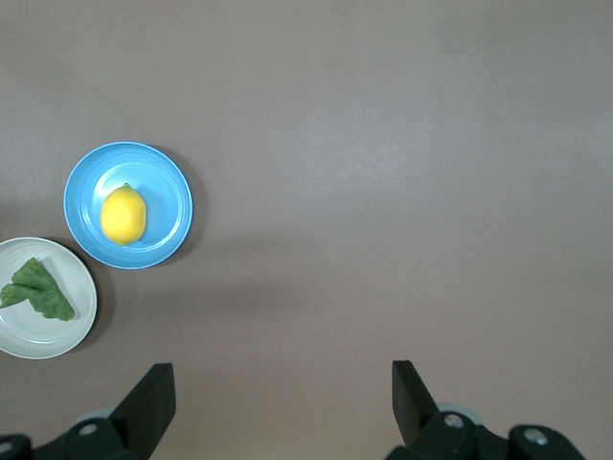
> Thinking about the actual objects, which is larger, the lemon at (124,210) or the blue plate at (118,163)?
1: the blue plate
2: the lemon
1
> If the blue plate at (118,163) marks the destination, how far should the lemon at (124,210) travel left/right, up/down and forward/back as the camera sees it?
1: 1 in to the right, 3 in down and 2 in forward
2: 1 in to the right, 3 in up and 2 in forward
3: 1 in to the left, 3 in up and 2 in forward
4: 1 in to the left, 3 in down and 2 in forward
3
